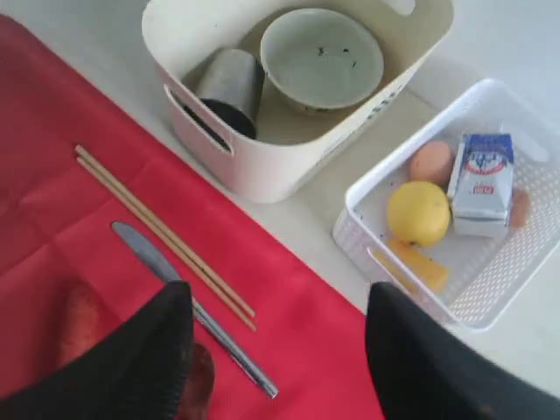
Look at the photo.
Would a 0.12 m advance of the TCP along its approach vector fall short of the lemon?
yes

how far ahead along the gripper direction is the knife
0.252 m

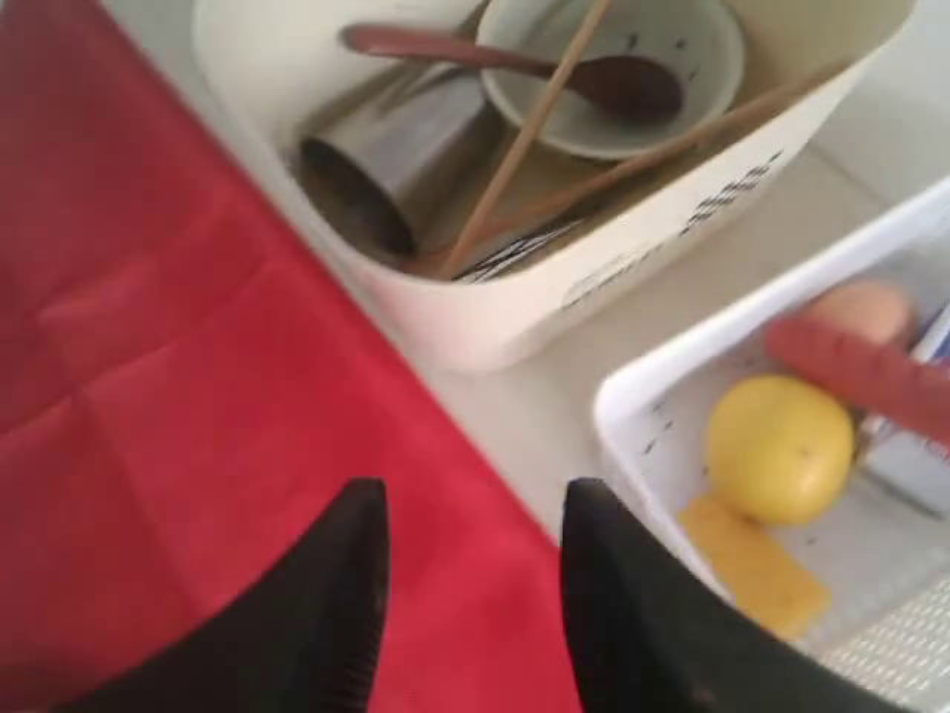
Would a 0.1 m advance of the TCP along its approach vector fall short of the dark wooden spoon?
yes

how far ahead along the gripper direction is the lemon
0.155 m

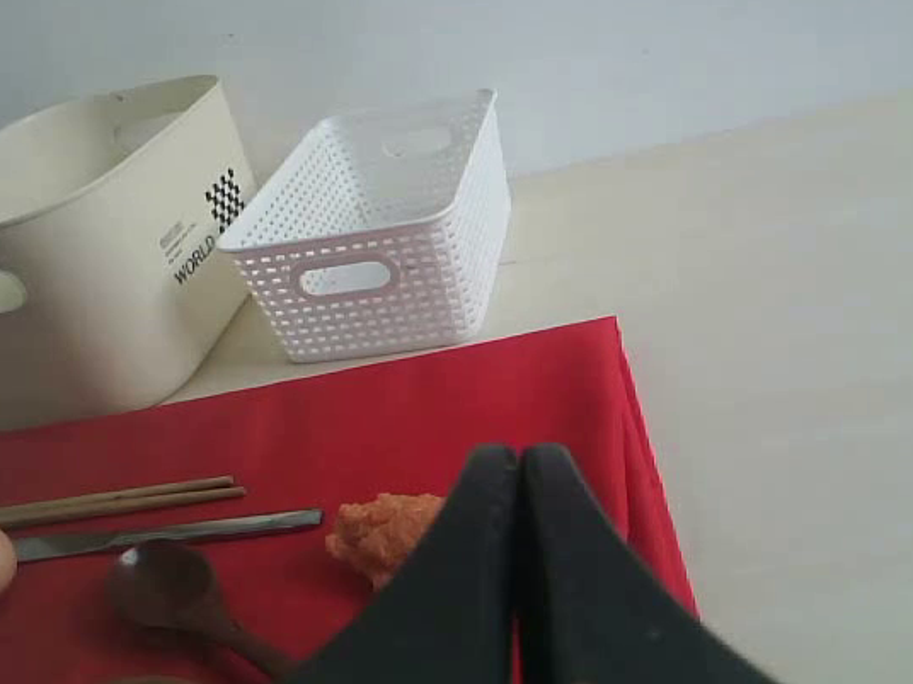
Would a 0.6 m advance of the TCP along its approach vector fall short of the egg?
no

